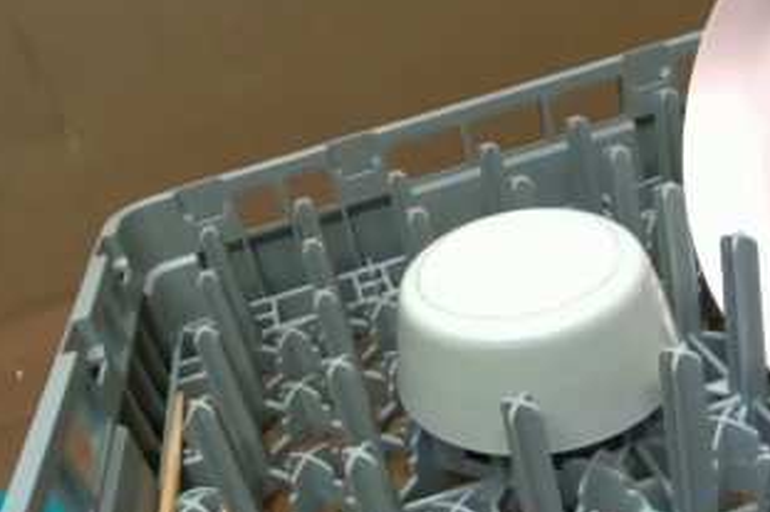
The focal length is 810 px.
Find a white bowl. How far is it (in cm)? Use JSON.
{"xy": [533, 305], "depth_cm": 28.5}
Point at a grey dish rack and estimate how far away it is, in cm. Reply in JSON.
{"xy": [236, 320], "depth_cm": 46.4}
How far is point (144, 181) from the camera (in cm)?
60.0
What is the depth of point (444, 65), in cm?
58.8
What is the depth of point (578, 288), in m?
0.29
